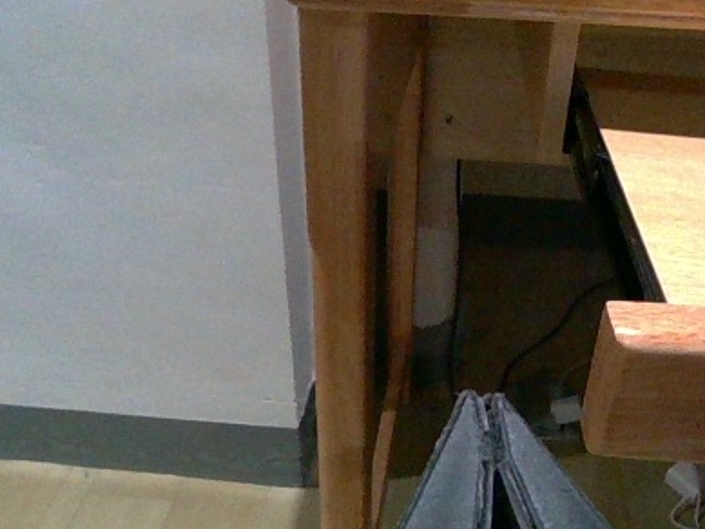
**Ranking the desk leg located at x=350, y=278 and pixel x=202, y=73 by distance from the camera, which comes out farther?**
pixel x=202, y=73

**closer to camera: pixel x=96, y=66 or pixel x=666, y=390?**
pixel x=666, y=390

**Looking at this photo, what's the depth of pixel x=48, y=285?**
around 87.6 centimeters

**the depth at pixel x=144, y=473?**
around 103.9 centimeters

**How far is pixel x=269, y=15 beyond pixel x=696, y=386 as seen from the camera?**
around 46.5 centimeters

